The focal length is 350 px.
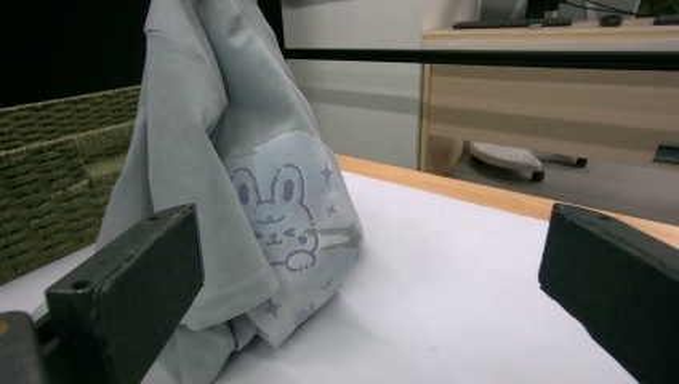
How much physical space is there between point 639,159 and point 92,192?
151.1 cm

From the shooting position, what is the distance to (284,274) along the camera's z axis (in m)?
0.23

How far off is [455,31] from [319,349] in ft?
4.83

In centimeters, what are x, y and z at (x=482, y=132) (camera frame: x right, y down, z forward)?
(59.4, -24.6, 143.4)

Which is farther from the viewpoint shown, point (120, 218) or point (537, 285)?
point (537, 285)

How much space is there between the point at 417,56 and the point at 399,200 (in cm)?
84.0

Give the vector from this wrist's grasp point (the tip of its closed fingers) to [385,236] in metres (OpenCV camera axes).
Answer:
(0.041, 0.041, 0.262)

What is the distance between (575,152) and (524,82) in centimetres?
32.0

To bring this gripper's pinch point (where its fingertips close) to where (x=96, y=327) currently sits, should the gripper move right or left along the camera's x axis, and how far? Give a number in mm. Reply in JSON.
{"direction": "left", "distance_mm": 48}

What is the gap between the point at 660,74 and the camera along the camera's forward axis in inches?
41.47

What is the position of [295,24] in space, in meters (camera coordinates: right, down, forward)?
(-0.211, -0.811, 1.685)

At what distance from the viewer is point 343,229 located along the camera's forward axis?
0.24 meters

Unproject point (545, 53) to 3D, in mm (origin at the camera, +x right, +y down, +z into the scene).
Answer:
(547, -367, 916)

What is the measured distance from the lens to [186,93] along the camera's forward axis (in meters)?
0.20

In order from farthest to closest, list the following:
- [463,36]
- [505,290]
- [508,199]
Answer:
[463,36] → [508,199] → [505,290]

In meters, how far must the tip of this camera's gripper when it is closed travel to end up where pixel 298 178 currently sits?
0.12

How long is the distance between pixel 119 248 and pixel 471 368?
0.24m

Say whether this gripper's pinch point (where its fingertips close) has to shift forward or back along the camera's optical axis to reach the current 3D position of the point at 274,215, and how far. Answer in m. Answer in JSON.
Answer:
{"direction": "forward", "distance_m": 0.117}

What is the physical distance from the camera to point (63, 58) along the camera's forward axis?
1177 mm

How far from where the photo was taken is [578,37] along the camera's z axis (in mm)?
1090

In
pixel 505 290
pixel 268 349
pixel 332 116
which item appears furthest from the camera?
pixel 332 116

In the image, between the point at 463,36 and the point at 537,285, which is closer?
the point at 537,285

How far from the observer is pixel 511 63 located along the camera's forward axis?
0.97 meters

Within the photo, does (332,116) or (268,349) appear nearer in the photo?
(268,349)

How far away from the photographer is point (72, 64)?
1.20m

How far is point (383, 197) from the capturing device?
453 millimetres

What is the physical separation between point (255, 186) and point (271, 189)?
0.42 inches
